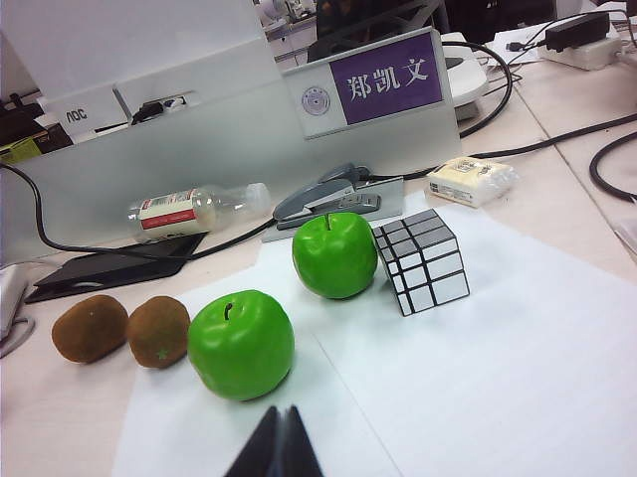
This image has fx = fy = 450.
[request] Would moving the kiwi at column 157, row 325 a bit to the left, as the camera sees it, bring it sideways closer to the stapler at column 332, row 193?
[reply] no
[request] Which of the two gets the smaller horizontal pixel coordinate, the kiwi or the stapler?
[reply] the kiwi
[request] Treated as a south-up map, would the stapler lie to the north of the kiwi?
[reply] no
